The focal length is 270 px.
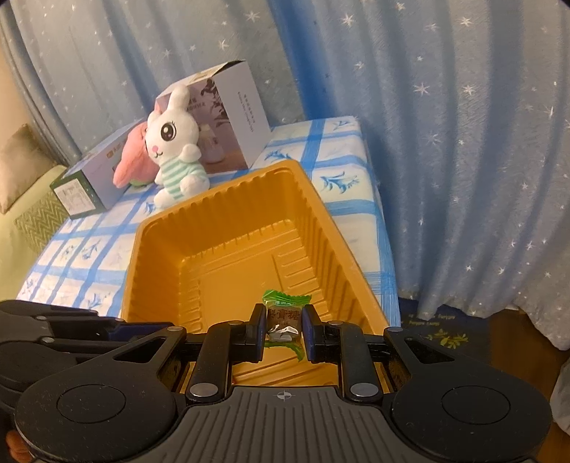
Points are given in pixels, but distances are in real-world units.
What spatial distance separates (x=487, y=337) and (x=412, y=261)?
465 millimetres

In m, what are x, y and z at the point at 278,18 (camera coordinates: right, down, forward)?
(-0.012, -0.451, 0.451)

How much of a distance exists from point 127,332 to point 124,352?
0.115m

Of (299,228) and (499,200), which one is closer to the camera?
(299,228)

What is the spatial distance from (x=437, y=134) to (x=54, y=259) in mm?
915

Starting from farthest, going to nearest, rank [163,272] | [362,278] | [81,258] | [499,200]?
[499,200], [81,258], [163,272], [362,278]

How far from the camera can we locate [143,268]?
0.275 meters

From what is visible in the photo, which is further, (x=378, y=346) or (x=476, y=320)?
(x=476, y=320)

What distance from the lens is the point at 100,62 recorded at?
2.088ft

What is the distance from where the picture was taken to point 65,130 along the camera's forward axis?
105.7 centimetres

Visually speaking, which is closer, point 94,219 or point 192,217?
point 192,217

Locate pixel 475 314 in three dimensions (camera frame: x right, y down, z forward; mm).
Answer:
(707, 295, 800)

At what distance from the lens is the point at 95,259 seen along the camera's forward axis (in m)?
0.421

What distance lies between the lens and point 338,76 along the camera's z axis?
0.517 meters

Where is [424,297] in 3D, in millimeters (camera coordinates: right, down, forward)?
(485, 223, 844)

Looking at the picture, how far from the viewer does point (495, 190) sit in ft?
1.635

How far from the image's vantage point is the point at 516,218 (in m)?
0.512

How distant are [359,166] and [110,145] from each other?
57.6 cm

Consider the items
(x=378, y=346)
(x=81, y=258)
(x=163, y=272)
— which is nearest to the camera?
(x=378, y=346)

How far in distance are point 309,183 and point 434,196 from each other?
46.8 centimetres

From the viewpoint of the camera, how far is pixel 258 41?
1.561 ft

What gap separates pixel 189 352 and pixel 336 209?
280mm

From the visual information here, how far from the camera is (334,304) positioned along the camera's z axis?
220 mm
